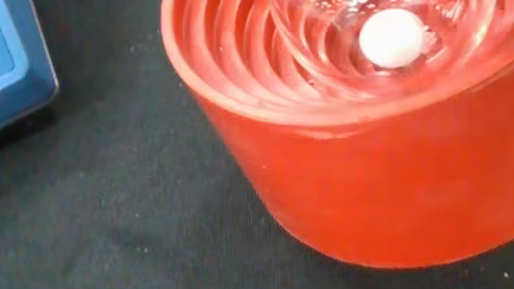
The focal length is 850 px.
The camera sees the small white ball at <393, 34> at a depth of 16 centimeters.
